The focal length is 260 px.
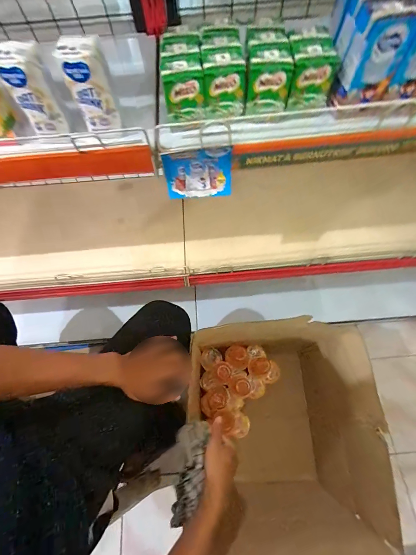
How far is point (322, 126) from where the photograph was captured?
355mm

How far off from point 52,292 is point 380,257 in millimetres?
853

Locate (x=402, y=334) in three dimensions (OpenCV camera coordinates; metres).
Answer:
(0.736, 0.216, 0.984)

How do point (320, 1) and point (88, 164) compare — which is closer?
point (88, 164)

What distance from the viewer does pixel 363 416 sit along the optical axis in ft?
1.870

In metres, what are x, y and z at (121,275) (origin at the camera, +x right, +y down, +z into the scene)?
(-0.225, -0.004, 0.675)

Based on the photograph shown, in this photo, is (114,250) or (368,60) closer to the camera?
(368,60)

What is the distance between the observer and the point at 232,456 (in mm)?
498

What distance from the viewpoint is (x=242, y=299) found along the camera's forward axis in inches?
38.15

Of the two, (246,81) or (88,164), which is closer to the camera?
(246,81)

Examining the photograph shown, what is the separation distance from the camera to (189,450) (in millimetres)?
484

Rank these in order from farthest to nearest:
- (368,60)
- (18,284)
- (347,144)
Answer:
(18,284)
(347,144)
(368,60)

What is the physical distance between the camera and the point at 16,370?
1.156ft

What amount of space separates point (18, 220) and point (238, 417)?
3.085 feet

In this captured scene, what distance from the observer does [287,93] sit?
34.4cm

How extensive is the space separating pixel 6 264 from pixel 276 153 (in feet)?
2.389

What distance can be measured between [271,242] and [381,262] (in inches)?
11.37

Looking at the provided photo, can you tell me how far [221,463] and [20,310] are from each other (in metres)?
0.869

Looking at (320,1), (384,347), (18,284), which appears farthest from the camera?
(384,347)

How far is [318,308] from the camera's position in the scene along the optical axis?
955 millimetres

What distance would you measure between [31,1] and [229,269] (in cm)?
63.7

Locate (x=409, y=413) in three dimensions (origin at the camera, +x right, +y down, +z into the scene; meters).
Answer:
(0.684, 0.461, 0.883)

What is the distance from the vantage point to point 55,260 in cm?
69.8
